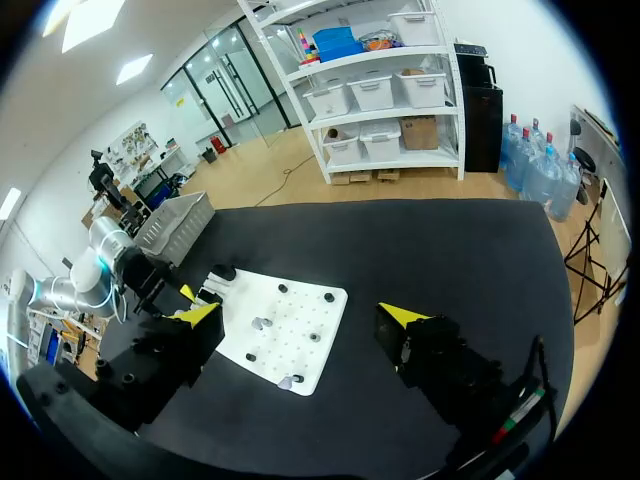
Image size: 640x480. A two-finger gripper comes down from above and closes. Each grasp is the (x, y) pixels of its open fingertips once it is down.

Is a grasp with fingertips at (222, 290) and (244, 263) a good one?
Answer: Yes

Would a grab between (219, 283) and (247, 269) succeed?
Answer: No

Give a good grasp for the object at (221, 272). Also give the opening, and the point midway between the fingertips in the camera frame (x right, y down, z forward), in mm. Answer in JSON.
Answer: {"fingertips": [[220, 287], [233, 263]], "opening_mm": 58, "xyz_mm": [-157, 82, 391]}

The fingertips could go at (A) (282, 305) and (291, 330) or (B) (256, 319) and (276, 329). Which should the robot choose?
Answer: B

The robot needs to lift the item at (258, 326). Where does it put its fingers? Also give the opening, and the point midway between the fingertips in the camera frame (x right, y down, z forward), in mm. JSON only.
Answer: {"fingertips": [[262, 313], [267, 338]], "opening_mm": 43, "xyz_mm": [-62, 136, 286]}

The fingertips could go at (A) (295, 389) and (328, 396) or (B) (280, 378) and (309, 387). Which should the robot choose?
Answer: B

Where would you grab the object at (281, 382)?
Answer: [[287, 369], [298, 396]]

